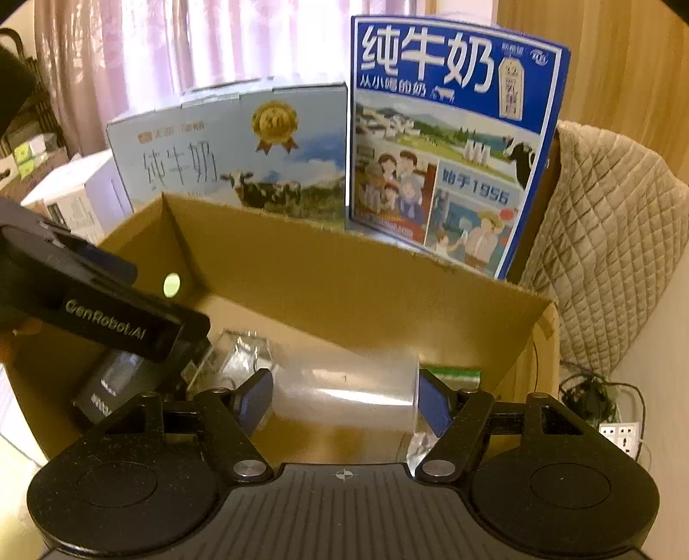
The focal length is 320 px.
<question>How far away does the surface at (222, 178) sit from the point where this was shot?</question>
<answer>323 millimetres</answer>
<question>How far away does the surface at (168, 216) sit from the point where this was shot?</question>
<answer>273 millimetres</answer>
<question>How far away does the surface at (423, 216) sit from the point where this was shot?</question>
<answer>368 millimetres</answer>
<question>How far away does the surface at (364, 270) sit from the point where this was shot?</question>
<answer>218 millimetres</answer>
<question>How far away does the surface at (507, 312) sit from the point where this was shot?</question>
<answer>184 millimetres</answer>
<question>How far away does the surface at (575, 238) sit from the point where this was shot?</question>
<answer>388 millimetres</answer>
